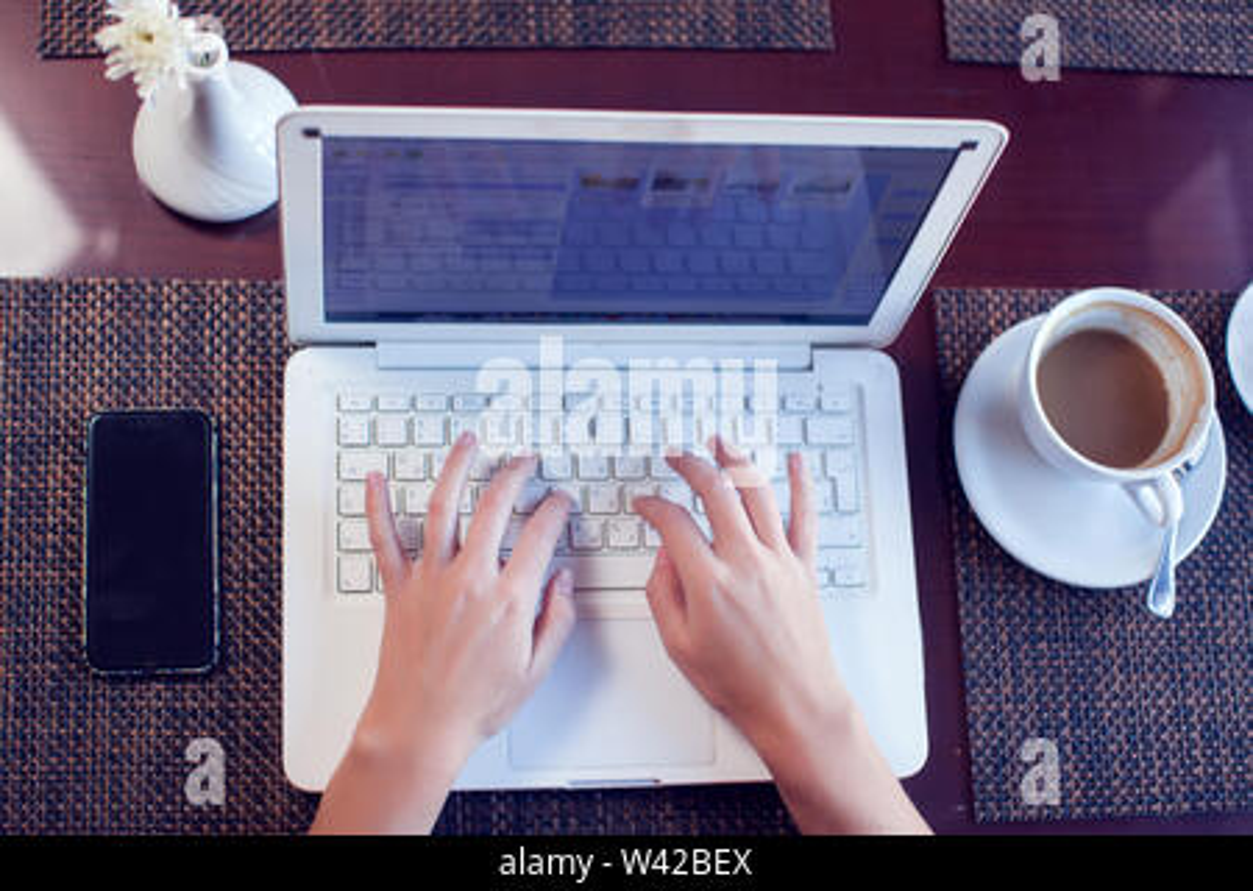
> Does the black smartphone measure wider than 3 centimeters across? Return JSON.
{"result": true}
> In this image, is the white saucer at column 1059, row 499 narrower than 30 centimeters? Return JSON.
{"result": true}
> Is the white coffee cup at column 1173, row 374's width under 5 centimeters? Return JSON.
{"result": false}
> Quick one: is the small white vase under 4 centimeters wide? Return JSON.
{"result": false}
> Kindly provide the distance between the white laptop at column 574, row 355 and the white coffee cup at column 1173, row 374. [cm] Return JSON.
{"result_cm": 30}
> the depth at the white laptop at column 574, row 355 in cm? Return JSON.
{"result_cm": 82}
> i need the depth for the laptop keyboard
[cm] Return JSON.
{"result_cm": 81}
